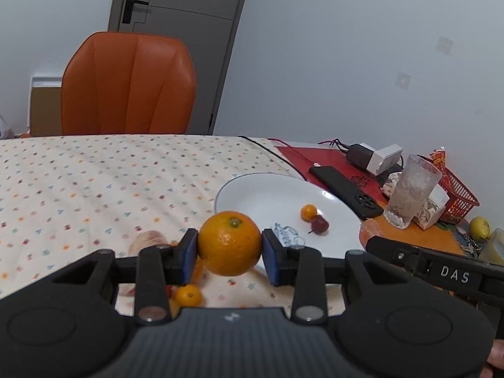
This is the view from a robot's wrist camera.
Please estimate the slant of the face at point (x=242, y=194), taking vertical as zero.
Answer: 48 degrees
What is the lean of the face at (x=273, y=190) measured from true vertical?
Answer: 49 degrees
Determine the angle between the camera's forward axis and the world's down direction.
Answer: 58 degrees
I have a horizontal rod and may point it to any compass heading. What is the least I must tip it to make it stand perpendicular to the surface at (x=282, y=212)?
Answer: 79 degrees
